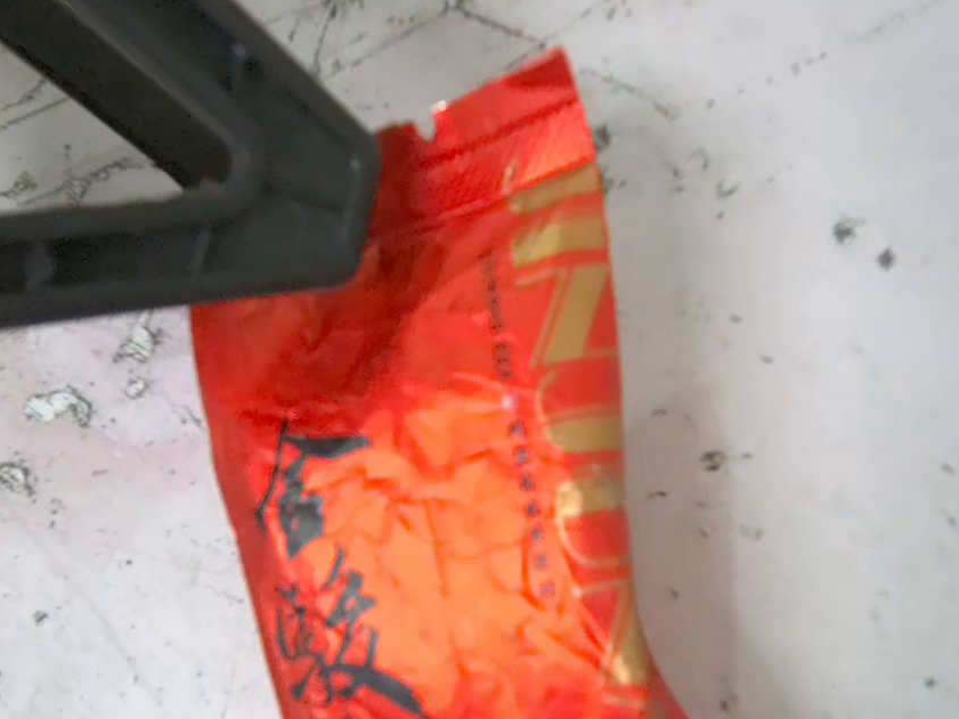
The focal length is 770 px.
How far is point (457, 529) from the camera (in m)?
0.082
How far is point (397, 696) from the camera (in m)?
0.083
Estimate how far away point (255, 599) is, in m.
0.092
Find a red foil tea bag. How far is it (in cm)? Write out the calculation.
Pixel: (463, 558)
Endpoints: (256, 615), (627, 526)
Size in pixels = sqrt((627 - 256)^2 + (615 - 526)^2) = 382 px
True size ≈ 4.4 cm
Distance from the camera = focal length * true size / size in pixels = 770 * 4.4 / 382 = 8.9 cm
